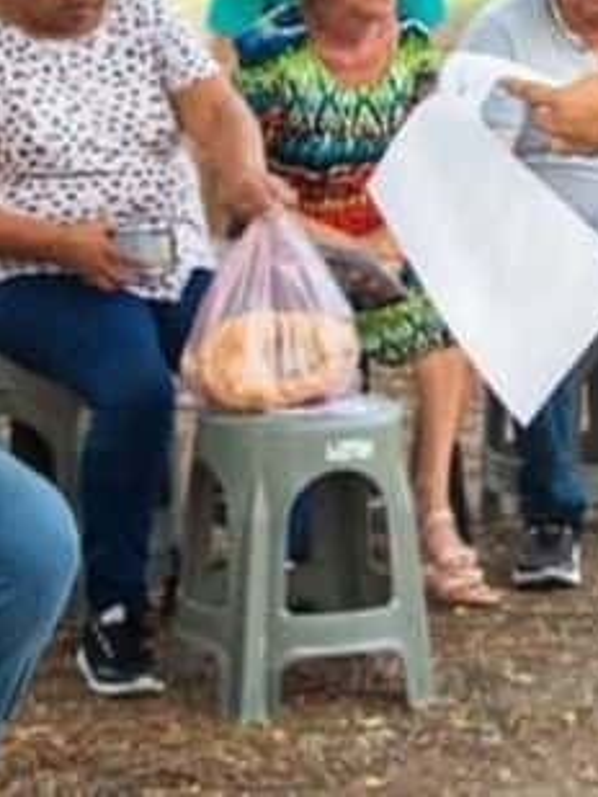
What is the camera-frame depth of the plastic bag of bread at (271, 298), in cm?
550.8
